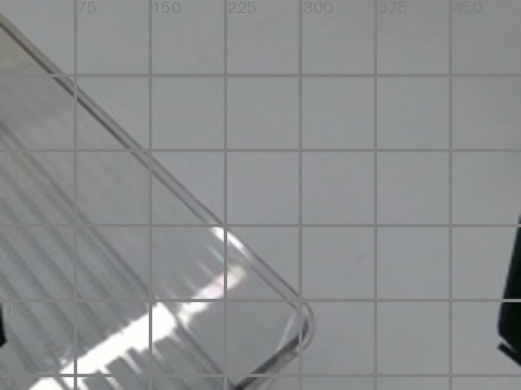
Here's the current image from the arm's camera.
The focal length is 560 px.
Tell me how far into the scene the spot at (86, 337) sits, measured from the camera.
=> Somewhere near 8.4 inches.
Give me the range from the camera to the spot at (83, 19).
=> Estimated at 14.1 inches.
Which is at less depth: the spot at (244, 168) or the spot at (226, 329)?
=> The spot at (226, 329) is in front.
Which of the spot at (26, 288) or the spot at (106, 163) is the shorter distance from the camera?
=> Should be the spot at (26, 288).
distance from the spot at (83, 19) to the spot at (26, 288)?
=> The distance is about 8.0 inches.
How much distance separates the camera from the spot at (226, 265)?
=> 9.8 inches, roughly.
